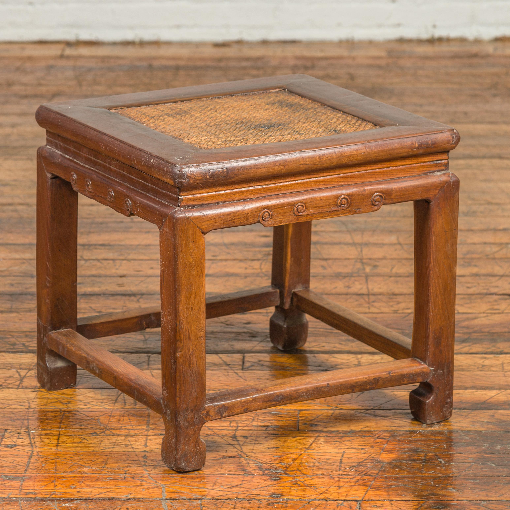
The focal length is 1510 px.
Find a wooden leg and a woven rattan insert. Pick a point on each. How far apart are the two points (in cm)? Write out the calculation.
Wooden leg: pixel (182, 342), depth ~ 198.8 cm
Woven rattan insert: pixel (245, 119), depth ~ 215.8 cm
Gap across the image ~ 32.0 cm
Depth gap = 215.8 - 198.8 = 17.0 cm
Total distance = sqrt(gap across the image**2 + depth gap**2) = sqrt(32.0**2 + 17.0**2) = 36.2 cm
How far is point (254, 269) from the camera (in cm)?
280.8
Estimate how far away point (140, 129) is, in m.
2.063
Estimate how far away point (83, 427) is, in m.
2.165
